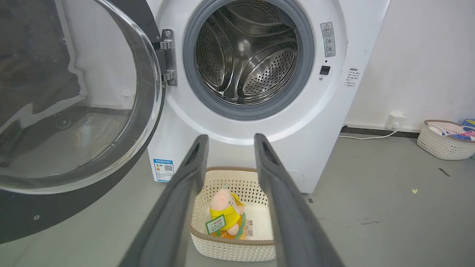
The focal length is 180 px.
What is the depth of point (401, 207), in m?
0.678
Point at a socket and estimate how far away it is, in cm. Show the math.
Pixel: (396, 118)
Endpoints: (390, 129), (399, 112)
Apparent size = sqrt((399 - 390)^2 + (129 - 112)^2) = 19 px
Physical size ≈ 11.3 cm
Distance from the camera = focal length * physical size / apparent size = 180 * 11.3 / 19 = 107.1 cm
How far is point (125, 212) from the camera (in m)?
0.603
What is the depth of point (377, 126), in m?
1.117
